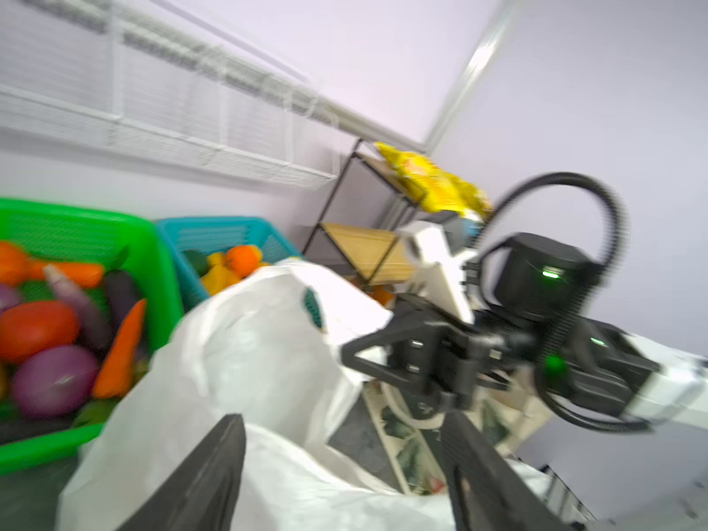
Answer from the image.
<question>How far are the spot at pixel (46,197) and the spot at pixel (608,488) from each other (metres)? A rough figure will do. Tell me briefly.</question>
<answer>I get 1.20 m.</answer>
<question>Depth estimate for the spot at pixel (608,488), please. [metres] A rough figure will do. Tell me briefly.</question>
<answer>Around 0.69 m.</answer>
<question>what is distance of the spot at pixel (239,304) to the camera
[metres] A rough figure will do. Tell me briefly.</question>
<answer>0.25 m or so.</answer>
<question>The spot at pixel (583,170) nearer to the lens than the spot at pixel (217,500)? Write 1 for yes and 0 for no.</question>
<answer>0</answer>
<question>Can you tell how far the spot at pixel (154,85) is from the camera (metres)? A rough figure will do. Tell me briefly.</question>
<answer>The spot at pixel (154,85) sits about 0.43 m away.</answer>
<question>Where along the depth axis is the spot at pixel (46,197), counting from the camera (metres)? A rough figure will do. Tell me briefly.</question>
<answer>I'd say 0.44 m.</answer>
